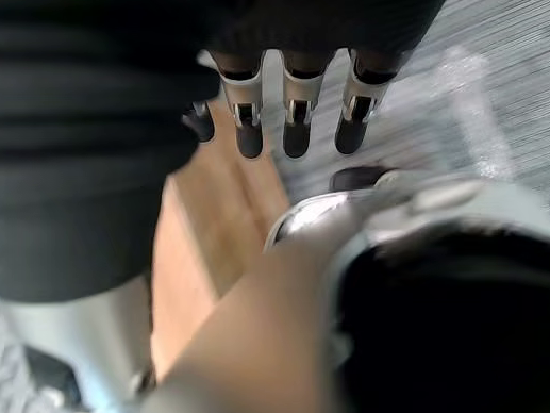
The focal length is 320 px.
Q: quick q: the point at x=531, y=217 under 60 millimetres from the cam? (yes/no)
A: no
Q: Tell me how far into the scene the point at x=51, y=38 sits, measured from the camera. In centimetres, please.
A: 4.1 centimetres
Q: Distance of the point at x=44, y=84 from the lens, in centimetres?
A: 4.3 centimetres
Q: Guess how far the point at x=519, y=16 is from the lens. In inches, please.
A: 22.1 inches
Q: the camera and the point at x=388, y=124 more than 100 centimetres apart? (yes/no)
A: no
